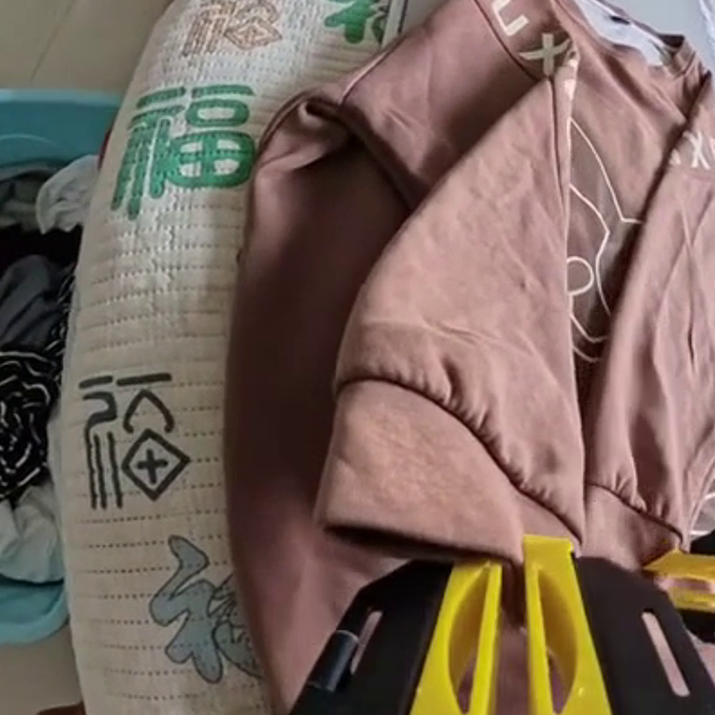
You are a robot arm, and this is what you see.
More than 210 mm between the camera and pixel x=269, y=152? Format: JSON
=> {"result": true}
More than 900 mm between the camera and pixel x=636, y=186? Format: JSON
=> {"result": false}
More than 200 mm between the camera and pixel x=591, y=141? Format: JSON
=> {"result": true}
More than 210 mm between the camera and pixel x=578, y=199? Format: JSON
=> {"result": true}
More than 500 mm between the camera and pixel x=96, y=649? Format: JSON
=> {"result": false}
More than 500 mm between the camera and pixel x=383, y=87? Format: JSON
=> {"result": false}
